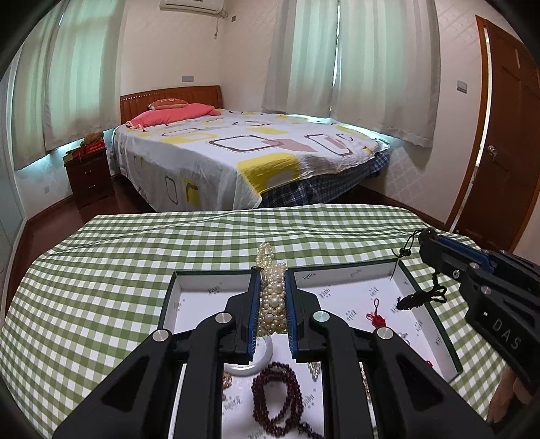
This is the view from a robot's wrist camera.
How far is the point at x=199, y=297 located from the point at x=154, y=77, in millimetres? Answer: 2563 mm
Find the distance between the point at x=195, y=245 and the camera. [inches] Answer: 13.2 in
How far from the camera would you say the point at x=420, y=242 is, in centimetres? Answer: 12.4 cm
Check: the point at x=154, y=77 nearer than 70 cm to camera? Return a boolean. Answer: False
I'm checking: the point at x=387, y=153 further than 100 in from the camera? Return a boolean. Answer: False
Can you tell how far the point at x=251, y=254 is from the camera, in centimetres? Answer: 32.4 cm
